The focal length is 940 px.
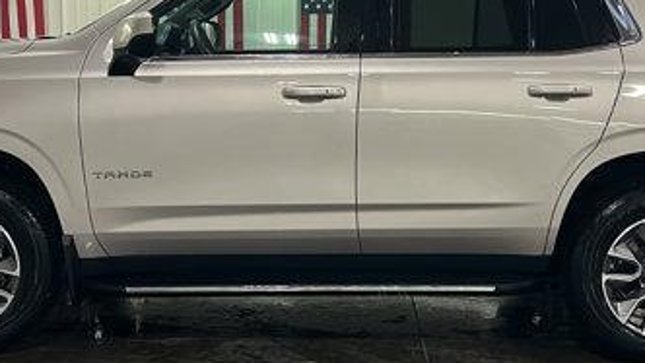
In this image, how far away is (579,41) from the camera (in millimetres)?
4064

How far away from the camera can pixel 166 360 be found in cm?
436

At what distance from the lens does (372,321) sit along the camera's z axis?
16.4 ft

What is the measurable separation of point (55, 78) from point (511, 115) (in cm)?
196

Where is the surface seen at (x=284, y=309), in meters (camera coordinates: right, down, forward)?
(-0.21, 0.71, 5.21)

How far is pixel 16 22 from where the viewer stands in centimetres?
860

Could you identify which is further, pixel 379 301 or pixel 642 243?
pixel 379 301

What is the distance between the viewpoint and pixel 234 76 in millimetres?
4009

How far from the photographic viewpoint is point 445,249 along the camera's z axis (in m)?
4.15

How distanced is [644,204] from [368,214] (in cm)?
121

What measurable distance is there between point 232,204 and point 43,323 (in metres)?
1.49

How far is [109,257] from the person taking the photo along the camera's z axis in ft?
13.7

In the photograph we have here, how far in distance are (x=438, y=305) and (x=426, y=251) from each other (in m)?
1.25

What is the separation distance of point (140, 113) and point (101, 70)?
0.26 m

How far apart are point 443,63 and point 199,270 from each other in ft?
4.65

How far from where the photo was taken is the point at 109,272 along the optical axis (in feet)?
13.8

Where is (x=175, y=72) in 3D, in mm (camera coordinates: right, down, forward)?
(-628, -466, 4019)

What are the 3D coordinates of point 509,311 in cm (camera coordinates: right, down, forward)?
(103, 71, 516)

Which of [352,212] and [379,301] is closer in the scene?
[352,212]

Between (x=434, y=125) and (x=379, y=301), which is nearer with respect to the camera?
(x=434, y=125)

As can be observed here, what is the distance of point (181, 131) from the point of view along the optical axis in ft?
13.1
